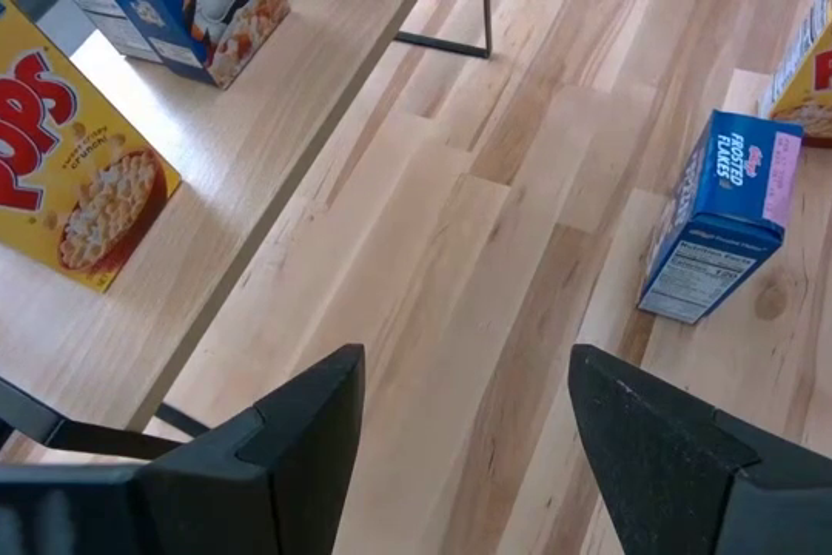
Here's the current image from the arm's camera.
From the middle of the image, which direction, left or right, should a sideways sweep go so that it meets the yellow cereal box at <53, 178> on its way to the border?
Left
To tow the yellow cereal box at <53, 178> toward the nearer side edge of the picture, do you pull it right?
No
